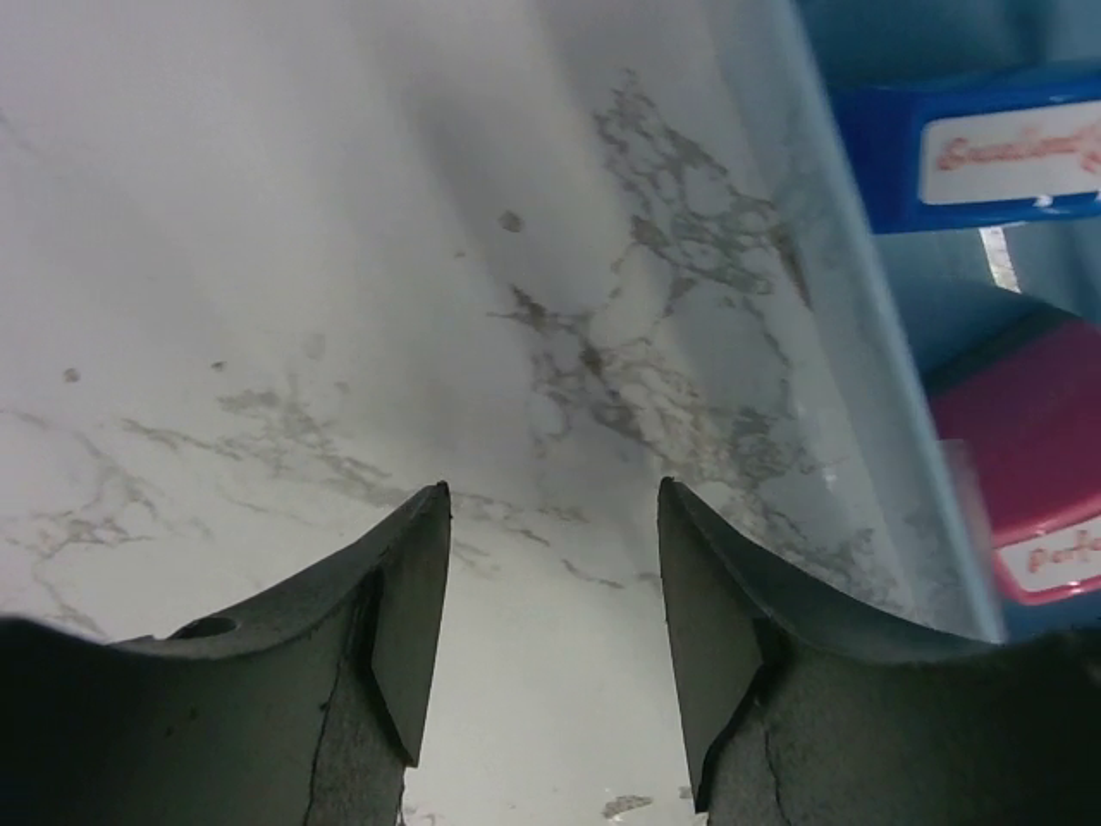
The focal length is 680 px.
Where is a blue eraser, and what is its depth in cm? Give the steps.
Location: (995, 147)
Opposite edges: (965, 75), (980, 224)
Size in pixels = √((980 - 965)² + (224 - 75)²) = 150 px
Actual size ≈ 1.9 cm
Distance = focal length · actual size / size in pixels = 680 · 1.9 / 150 = 8.6 cm
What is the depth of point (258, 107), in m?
0.14
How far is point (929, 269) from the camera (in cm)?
13.7
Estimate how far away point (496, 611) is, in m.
0.18
